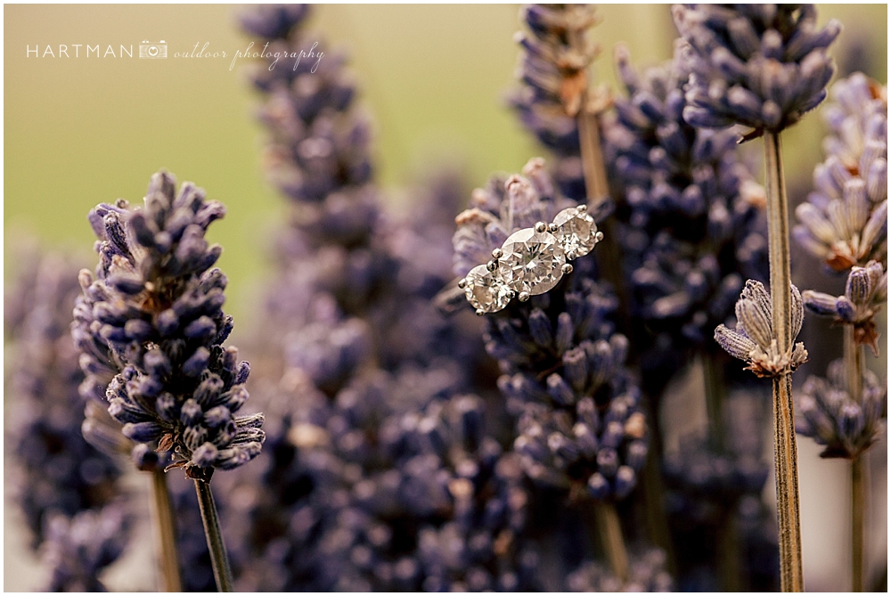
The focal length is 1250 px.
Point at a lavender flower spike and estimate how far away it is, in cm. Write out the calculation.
Position in the image: (170, 330)
Edge pixels: (151, 177), (205, 477)
Size in pixels = √((205 − 151)² + (477 − 177)²) = 305 px
Real size ≈ 2.8 cm
Distance from the camera = focal length × real size / size in pixels = 1250 × 2.8 / 305 = 11.5 cm
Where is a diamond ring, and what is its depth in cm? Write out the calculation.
Position in the image: (531, 260)
Edge pixels: (469, 301), (593, 219)
Size in pixels = √((593 − 469)² + (301 − 219)²) = 149 px
Real size ≈ 1.5 cm
Distance from the camera = focal length × real size / size in pixels = 1250 × 1.5 / 149 = 12.6 cm
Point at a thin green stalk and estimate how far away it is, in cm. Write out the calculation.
Position in the image: (214, 536)
Edge pixels: (198, 478), (226, 591)
Size in pixels = √((226 − 198)² + (591 − 478)²) = 116 px
Real size ≈ 1.1 cm
Distance from the camera = focal length × real size / size in pixels = 1250 × 1.1 / 116 = 11.9 cm
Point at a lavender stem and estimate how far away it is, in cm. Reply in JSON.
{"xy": [612, 538], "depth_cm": 13.6}
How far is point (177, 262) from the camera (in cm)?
11.4
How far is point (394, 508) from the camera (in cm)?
14.7
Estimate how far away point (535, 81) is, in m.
0.142
